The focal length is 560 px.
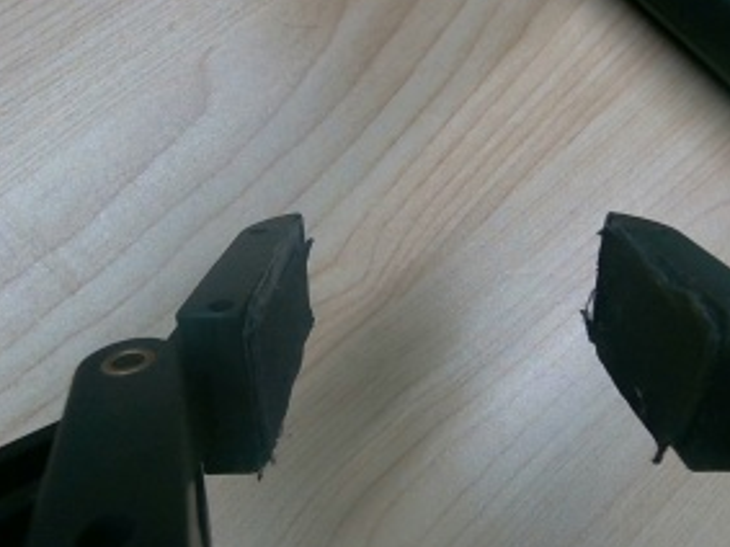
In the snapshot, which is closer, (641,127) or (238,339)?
(238,339)

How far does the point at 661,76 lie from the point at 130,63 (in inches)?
6.06

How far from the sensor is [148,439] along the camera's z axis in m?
0.06

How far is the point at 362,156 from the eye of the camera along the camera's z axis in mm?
155

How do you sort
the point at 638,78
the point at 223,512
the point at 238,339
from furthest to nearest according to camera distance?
the point at 638,78 > the point at 223,512 > the point at 238,339

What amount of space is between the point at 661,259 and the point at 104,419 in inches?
3.22

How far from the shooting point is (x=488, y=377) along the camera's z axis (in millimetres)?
149

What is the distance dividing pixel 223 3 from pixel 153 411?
13.0 cm

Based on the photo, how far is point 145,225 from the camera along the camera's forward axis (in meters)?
0.15

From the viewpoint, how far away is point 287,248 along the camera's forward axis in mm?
98

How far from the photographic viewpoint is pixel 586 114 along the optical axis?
0.16 meters

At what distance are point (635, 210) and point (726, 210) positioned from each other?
2.9 cm

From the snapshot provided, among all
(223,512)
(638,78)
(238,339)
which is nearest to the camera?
(238,339)

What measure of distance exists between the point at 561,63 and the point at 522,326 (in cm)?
8.0

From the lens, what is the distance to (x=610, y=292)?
0.10m

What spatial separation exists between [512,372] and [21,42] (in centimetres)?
15.7

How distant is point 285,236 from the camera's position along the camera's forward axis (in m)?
0.10

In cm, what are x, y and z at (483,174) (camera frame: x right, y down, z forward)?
(3.4, -2.8, 15.6)

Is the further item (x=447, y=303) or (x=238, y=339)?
(x=447, y=303)

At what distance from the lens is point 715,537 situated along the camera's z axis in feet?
0.48

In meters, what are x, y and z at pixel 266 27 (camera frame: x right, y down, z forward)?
(-0.027, -0.069, 0.159)

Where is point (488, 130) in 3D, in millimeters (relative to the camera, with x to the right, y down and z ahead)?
(36, -41, 158)
